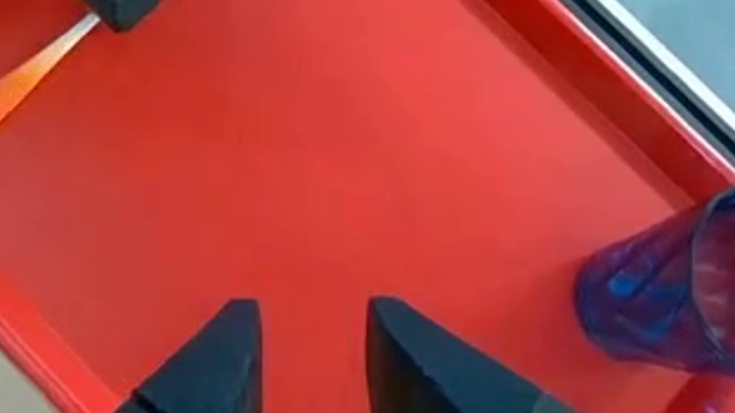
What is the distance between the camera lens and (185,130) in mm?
416

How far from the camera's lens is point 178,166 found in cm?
41.1

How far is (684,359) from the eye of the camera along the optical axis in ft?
1.247

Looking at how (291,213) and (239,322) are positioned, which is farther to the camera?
(291,213)

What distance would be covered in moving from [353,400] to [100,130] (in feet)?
0.653

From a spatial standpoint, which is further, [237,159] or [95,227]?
[237,159]

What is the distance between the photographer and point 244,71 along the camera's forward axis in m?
0.432

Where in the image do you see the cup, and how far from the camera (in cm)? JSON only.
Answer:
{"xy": [731, 296], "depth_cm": 41.9}

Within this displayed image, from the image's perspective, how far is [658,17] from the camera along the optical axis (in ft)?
5.098

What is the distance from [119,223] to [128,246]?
14 millimetres

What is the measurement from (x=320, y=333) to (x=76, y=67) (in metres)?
0.199

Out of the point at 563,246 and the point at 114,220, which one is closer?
the point at 114,220

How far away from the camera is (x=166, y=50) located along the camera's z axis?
42.2 centimetres

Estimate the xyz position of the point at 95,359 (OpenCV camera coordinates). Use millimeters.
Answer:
(-140, 79, 379)

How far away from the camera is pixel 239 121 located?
42.5 cm

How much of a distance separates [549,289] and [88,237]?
0.257 meters

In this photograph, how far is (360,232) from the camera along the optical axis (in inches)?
16.93

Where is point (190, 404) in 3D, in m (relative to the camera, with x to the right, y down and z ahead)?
(-0.017, 0.019, 0.070)
